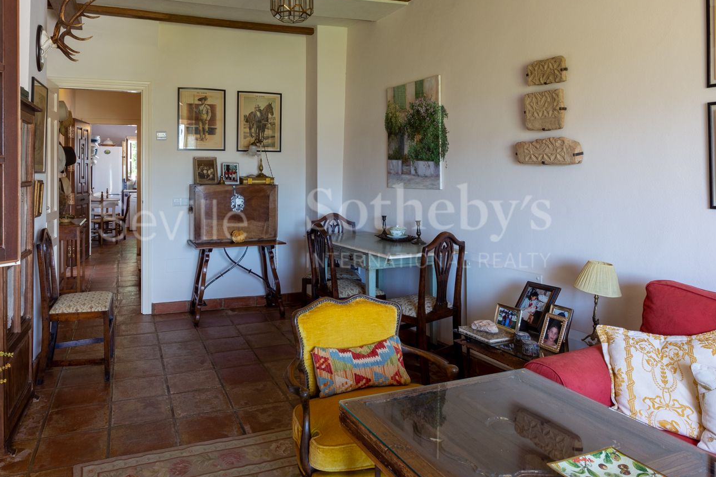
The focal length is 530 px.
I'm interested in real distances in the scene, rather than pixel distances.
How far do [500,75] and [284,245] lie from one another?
3199mm

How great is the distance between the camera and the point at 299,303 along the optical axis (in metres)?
6.03

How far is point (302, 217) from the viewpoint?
19.8ft

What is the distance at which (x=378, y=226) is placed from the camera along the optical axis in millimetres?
5151

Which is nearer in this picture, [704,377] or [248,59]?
[704,377]

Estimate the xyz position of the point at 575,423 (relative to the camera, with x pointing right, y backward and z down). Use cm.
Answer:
(69, -174, 59)

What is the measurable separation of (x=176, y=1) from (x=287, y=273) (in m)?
3.03

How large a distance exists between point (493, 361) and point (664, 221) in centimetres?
110

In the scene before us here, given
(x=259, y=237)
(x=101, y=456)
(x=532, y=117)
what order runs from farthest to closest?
(x=259, y=237) > (x=532, y=117) > (x=101, y=456)

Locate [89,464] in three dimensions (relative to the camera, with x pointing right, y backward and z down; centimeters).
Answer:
(-137, -261, 114)

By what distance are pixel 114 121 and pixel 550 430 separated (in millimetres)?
9301

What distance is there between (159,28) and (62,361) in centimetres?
342

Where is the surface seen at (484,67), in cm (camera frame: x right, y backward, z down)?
(89, -377, -122)

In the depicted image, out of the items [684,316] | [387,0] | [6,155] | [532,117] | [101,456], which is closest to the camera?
[6,155]

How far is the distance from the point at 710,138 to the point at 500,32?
163 centimetres

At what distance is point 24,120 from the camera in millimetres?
2797

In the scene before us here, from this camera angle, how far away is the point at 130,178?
14238 millimetres

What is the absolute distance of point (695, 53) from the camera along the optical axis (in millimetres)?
2498

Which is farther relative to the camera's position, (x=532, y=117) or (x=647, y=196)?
(x=532, y=117)

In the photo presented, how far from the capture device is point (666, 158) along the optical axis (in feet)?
8.67

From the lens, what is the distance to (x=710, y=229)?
2496mm

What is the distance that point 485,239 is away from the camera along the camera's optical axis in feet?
12.6
